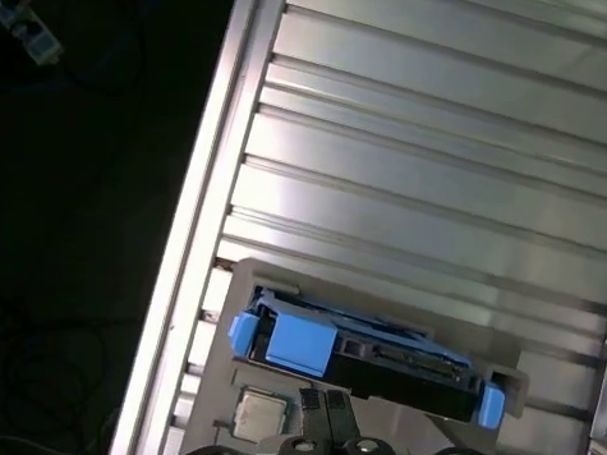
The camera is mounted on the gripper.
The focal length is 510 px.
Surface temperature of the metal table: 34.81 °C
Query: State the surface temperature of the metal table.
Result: 34.81 °C
Query: Which lies at the greater depth: the grey holder @ 216,354 or the surface at 334,366?
Result: The grey holder @ 216,354 is deeper.
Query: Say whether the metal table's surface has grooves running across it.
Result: Yes, it does.
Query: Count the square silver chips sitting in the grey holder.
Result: There is one square silver chip in the holder.
Query: The ribbed aluminium table @ 458,161 nearer to the lens than the dark rectangular blue-railed hard disk @ 378,357?
Result: no
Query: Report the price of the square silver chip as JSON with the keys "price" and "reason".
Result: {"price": null, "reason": "The photo can't show what the chip costs."}
